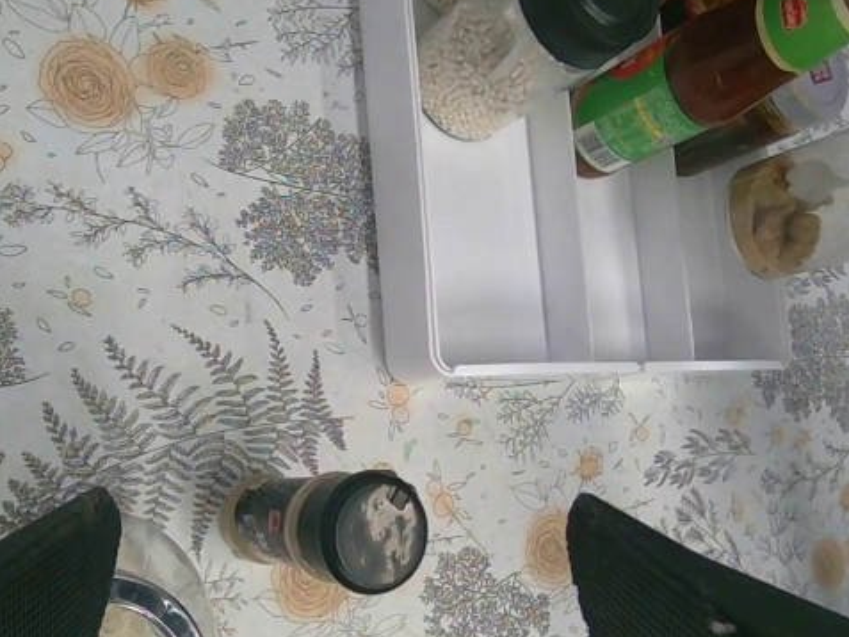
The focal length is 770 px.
(1) Determine if the white tray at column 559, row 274 is positioned left of the end effector.
Solution: no
(2) How far are you from the black-capped spice jar at column 333, row 524? Measure from the fingertips. (in meters)
Solution: 0.099
(3) How far forward is the white tray, measured from the fingertips along where the gripper points in meters?
Solution: 0.243
